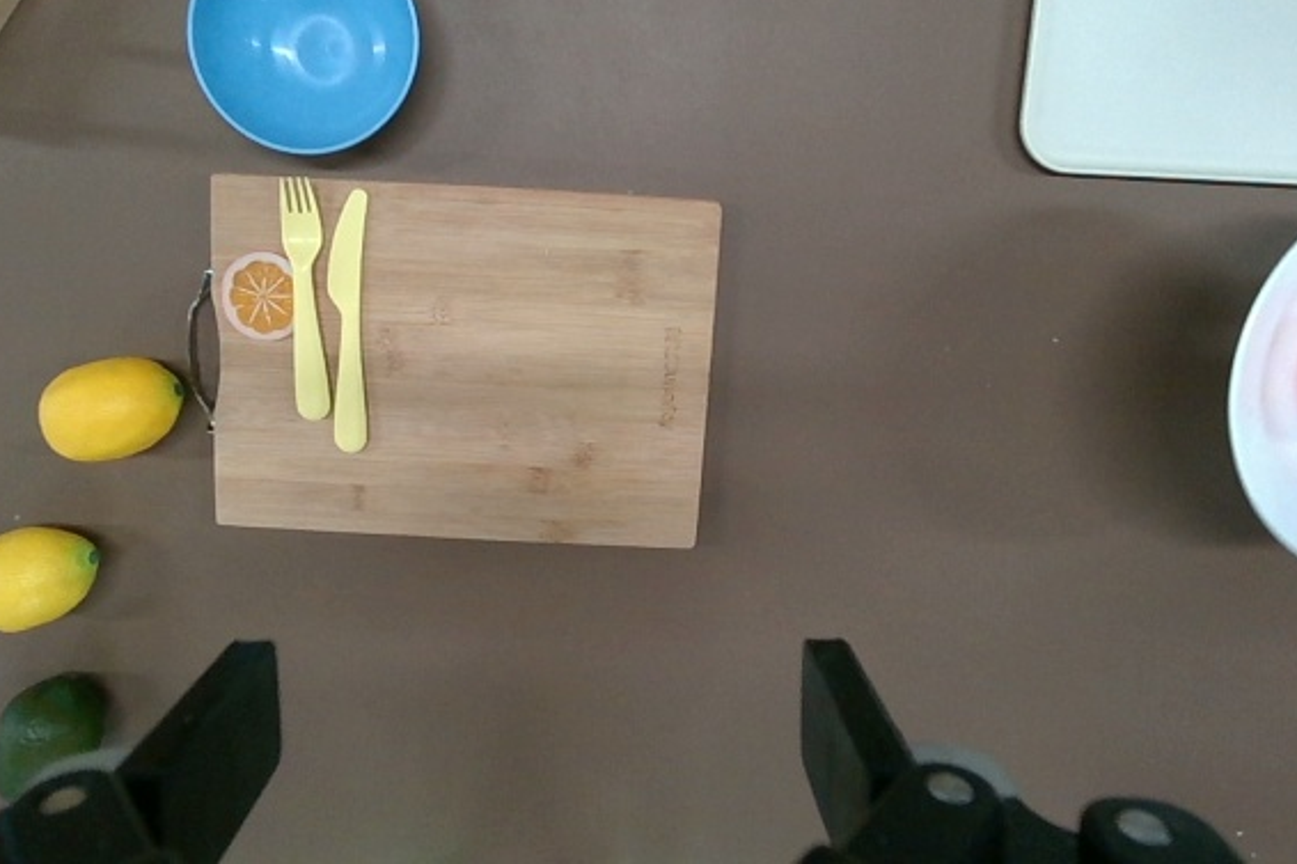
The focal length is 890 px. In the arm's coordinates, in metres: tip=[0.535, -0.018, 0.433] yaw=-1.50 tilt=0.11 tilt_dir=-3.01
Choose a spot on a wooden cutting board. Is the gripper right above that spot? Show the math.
Wooden cutting board: at (537, 324)
Where the gripper would land: (578, 293)
Gap right in the image ~ -0.027 m
Gap up in the image ~ -0.019 m
Image right, in the arm's axes = (cos(yaw), sin(yaw)) = (cos(-1.50), sin(-1.50)) = (0.071, -0.997)
Image up, in the arm's axes = (-sin(yaw), cos(yaw)) = (0.997, 0.071)
Move = gap right * image right + gap up * image up = -0.027 * (0.071, -0.997) + (-0.019) * (0.997, 0.071) = (-0.021, 0.026) m
New position = tip + move = (0.535, -0.018) + (-0.021, 0.026) = (0.514, 0.008) m
Distance to move = sqrt((-0.021)**2 + 0.026**2) = 0.033 m
Lined up (within 0.02 m)? 0.033 >= 0.02, so no
